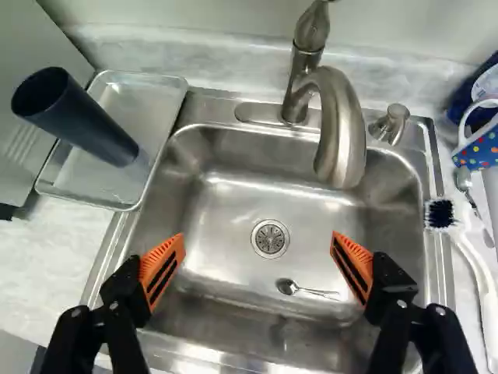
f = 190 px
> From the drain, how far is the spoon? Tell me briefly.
I'd say 131 mm.
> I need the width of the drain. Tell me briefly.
112 mm or so.
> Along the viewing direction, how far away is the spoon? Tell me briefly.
Roughly 502 mm.
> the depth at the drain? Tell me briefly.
The depth is 547 mm.
